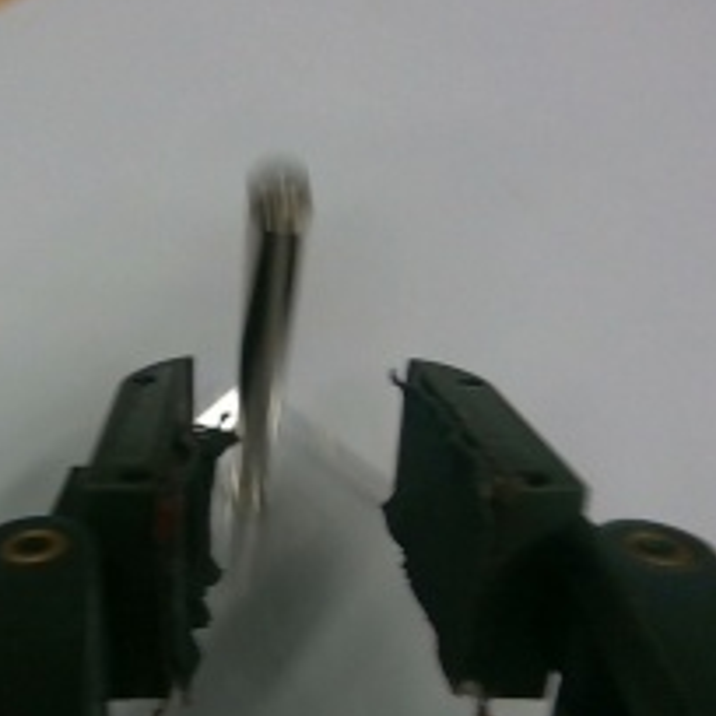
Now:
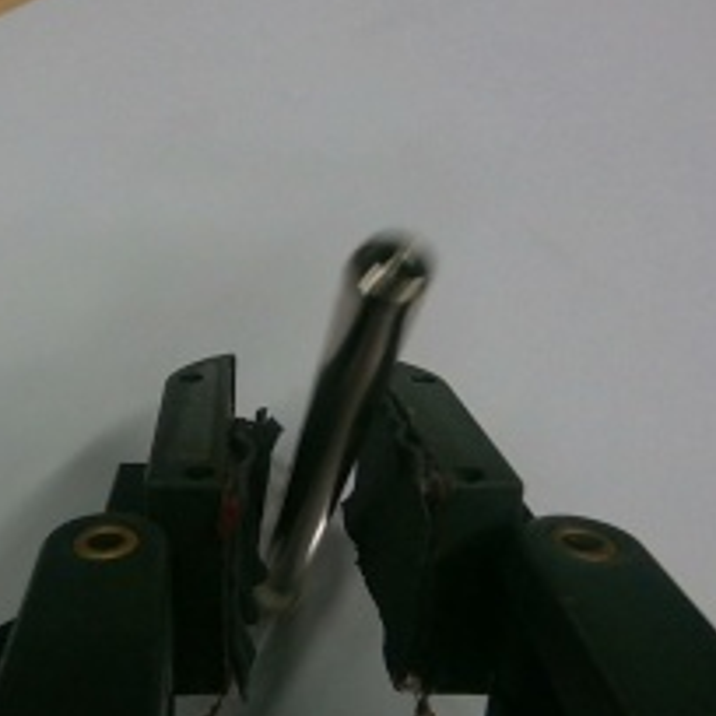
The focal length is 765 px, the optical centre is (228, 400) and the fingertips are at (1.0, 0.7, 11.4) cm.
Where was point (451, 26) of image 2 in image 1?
[463, 5]
